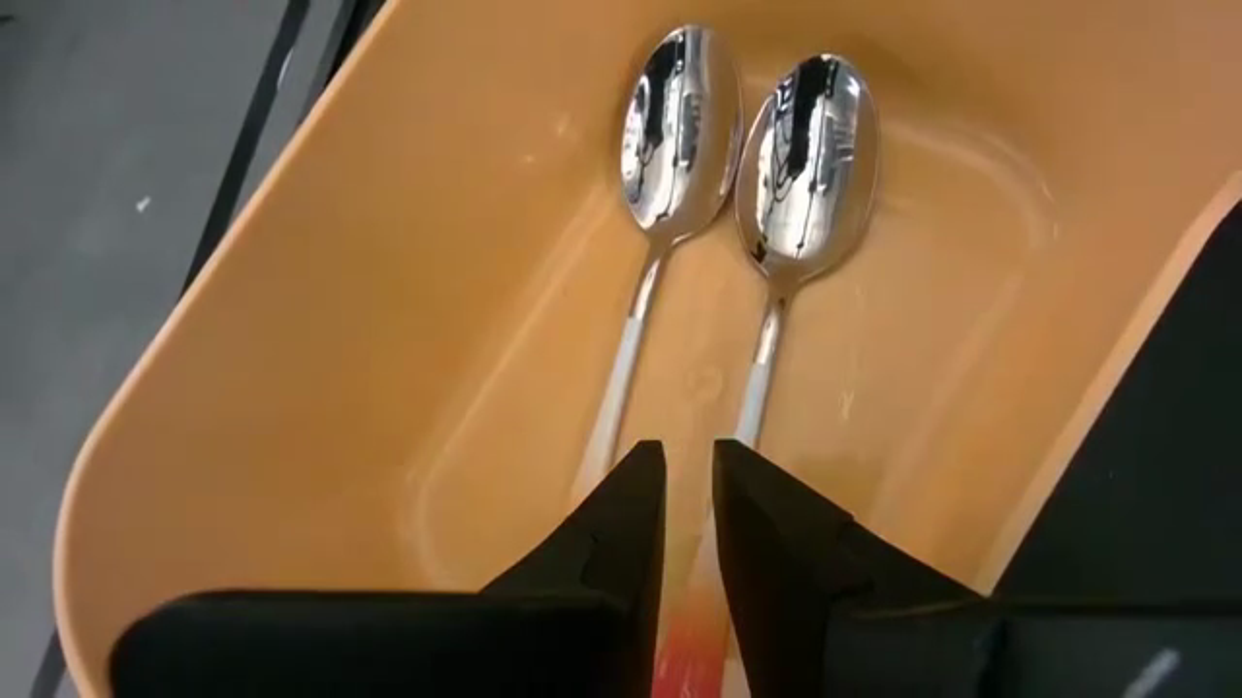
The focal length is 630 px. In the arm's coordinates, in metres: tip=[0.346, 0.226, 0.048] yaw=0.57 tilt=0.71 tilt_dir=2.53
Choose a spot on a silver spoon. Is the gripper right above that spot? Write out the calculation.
Silver spoon: at (684, 113)
Where the gripper would land: (728, 487)
Offset right in the image ≈ -0.003 m
Offset up in the image ≈ 0.090 m
Image right, in the arm's axes = (cos(yaw), sin(yaw)) = (cos(0.57), sin(0.57)) = (0.842, 0.540)
Image up, in the arm's axes = (-sin(yaw), cos(yaw)) = (-0.540, 0.842)
Move = offset right × image right + offset up × image up = -0.003 × (0.842, 0.540) + 0.090 × (-0.540, 0.842) = (-0.051, 0.074) m
Target = tip + move = (0.346, 0.226) + (-0.051, 0.074) = (0.295, 0.300) m
Length of the move = √((-0.051)² + 0.074²) = 0.090 m
Lined up (within 0.02 m)? 0.090 ≥ 0.02, so no
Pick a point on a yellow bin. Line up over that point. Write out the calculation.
Yellow bin: at (338, 439)
Where the gripper would land: (728, 487)
Offset right in the image ≈ -0.088 m
Offset up in the image ≈ 0.010 m
Image right, in the arm's axes = (cos(yaw), sin(yaw)) = (cos(0.57), sin(0.57)) = (0.842, 0.540)
Image up, in the arm's axes = (-sin(yaw), cos(yaw)) = (-0.540, 0.842)
Move = offset right × image right + offset up × image up = -0.088 × (0.842, 0.540) + 0.010 × (-0.540, 0.842) = (-0.079, -0.039) m
Target = tip + move = (0.346, 0.226) + (-0.079, -0.039) = (0.267, 0.187) m
Length of the move = √((-0.079)² + (-0.039)²) = 0.088 m
Lined up to begin with (within 0.02 m)? 0.088 ≥ 0.02, so no
